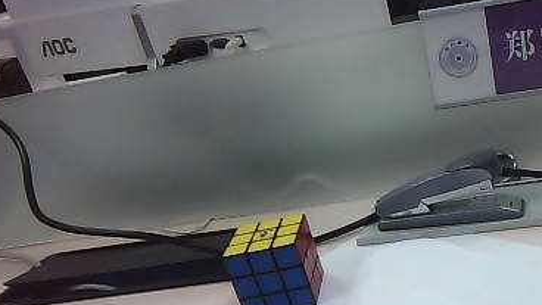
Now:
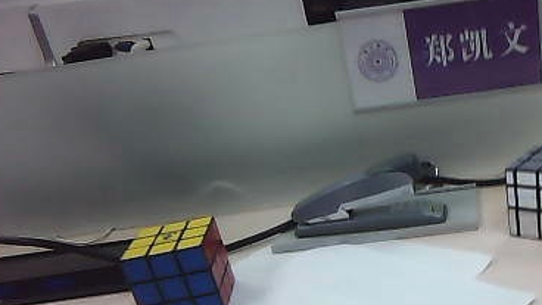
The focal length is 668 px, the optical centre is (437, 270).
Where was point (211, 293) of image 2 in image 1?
[303, 287]
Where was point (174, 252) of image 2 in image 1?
[270, 249]
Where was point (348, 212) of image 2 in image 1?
[429, 207]
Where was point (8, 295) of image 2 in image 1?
[123, 282]
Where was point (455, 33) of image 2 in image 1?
[536, 27]
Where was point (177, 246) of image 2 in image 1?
[273, 244]
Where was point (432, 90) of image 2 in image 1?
[512, 85]
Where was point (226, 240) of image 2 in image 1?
[315, 234]
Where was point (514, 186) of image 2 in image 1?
out of view
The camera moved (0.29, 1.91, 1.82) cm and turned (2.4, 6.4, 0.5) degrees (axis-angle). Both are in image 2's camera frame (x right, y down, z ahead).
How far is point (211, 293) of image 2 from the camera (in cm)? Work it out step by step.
In image 1: (303, 287)
Lens distortion: small
Without the rotation = (303, 287) rotated by (-2.4, -6.4, -0.5) degrees = (223, 318)
Disparity in y = 318 - 293 = 25 px
Pixels from centre = 318 - 270 = 48 px
Depth = (focal length · move down - pixels from centre · move ahead) / disparity = (668 · 1.91 - 48 · 1.82) / 25 = (1275.88 - 87.36) / 25 = 1188.52 / 25 = 47.5 cm
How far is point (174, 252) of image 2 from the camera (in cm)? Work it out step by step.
In image 1: (270, 249)
Lens distortion: small
Without the rotation = (270, 249) rotated by (-2.4, -6.4, -0.5) degrees = (188, 279)
Disparity in y = 279 - 252 = 27 px
Pixels from centre = 279 - 270 = 9 px
Depth = (focal length · move down - pixels from centre · move ahead) / disparity = (668 · 1.91 - 9 · 1.82) / 27 = (1275.88 - 16.38) / 27 = 1259.5 / 27 = 46.6 cm
